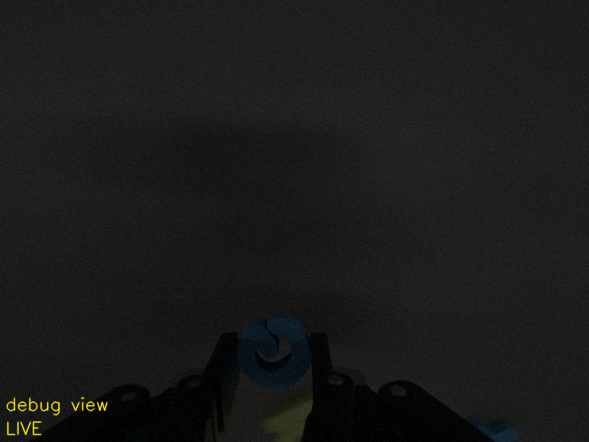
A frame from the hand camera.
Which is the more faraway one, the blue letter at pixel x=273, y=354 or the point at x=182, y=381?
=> The more distant is the blue letter at pixel x=273, y=354.
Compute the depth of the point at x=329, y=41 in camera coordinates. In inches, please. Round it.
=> It's about 6 inches away.
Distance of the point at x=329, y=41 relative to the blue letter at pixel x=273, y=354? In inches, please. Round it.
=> Estimated: 6 inches.
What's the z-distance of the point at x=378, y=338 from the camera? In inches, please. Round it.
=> I'd estimate 7 inches.
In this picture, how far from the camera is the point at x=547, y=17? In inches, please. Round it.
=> I'd estimate 6 inches.
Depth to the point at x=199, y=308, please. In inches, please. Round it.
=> It's 7 inches away.
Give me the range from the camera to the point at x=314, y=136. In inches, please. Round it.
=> Depth: 7 inches.
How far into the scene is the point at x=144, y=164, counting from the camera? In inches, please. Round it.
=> Maybe 7 inches.
